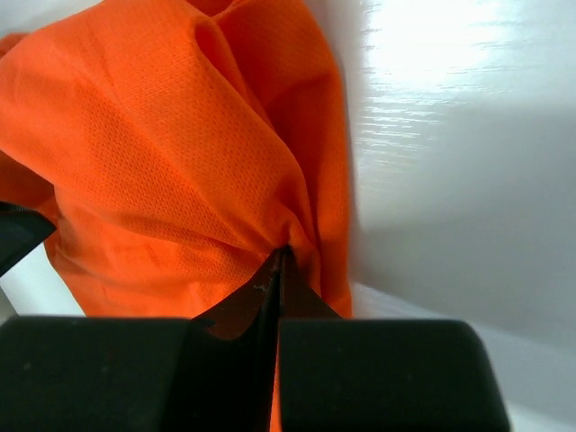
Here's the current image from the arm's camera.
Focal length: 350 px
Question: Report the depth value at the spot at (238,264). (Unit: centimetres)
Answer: 14.1 centimetres from the camera.

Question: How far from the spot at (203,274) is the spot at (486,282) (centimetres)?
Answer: Best guess: 10.5 centimetres.

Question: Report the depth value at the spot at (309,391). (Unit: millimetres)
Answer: I'd say 30 millimetres.

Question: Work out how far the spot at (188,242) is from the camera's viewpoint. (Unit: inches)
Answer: Close to 5.6 inches.

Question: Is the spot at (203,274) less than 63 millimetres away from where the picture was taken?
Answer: Nope

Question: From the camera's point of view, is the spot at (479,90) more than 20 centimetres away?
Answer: Nope

